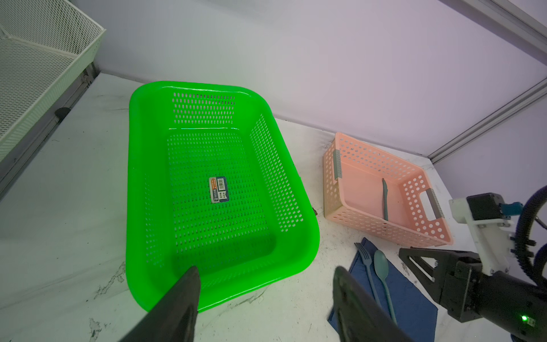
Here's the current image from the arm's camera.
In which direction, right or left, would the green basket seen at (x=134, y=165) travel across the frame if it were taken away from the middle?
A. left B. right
A
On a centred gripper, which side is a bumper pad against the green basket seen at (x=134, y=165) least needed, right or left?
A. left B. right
B
